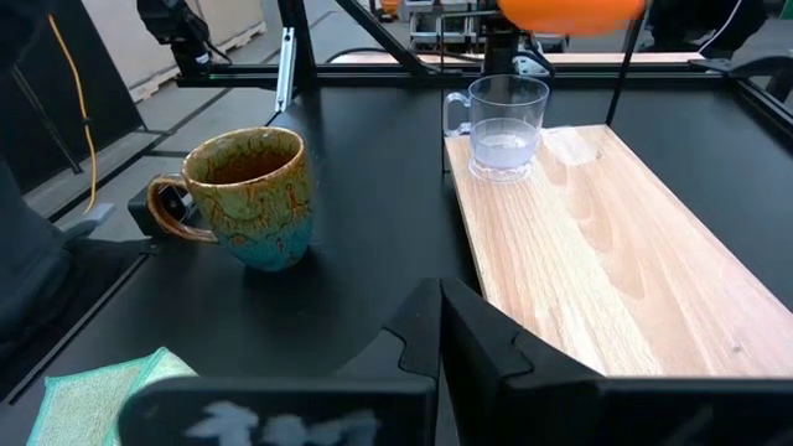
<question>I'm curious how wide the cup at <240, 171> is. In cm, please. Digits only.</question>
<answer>14.6</answer>
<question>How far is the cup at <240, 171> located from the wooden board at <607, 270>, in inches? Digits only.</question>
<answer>13.2</answer>
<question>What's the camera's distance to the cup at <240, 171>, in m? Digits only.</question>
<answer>0.385</answer>
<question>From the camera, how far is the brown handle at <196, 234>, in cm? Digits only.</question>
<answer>37.9</answer>
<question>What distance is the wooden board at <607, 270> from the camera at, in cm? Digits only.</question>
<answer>30.7</answer>
